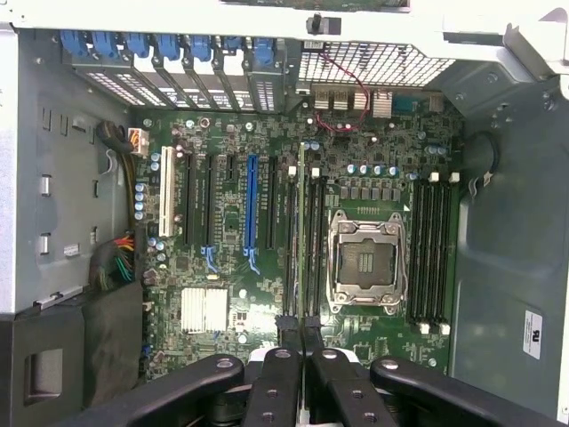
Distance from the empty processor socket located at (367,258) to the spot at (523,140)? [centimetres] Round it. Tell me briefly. Roughly 16 centimeters.
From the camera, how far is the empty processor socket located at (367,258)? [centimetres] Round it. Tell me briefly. Roughly 35 centimeters from the viewpoint.
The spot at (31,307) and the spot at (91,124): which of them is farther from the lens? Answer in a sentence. The spot at (91,124) sits farther back.
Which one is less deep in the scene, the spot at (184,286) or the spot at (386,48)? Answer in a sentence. The spot at (386,48) is closer.
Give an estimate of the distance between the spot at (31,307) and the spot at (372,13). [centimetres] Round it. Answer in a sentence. That's roughly 27 centimeters.
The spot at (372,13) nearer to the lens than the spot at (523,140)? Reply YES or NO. YES
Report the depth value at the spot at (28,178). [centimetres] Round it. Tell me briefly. 21 centimeters, roughly.
